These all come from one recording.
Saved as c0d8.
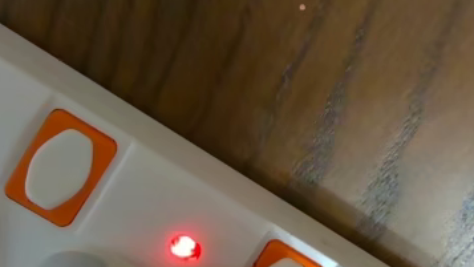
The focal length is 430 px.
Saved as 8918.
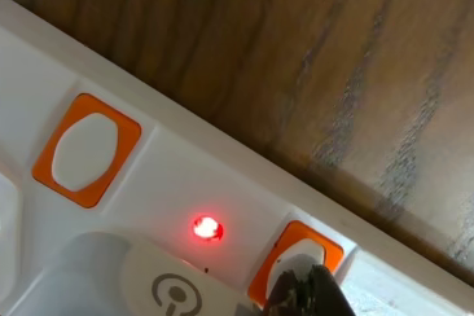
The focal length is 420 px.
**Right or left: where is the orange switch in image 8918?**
left

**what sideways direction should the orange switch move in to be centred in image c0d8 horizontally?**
right

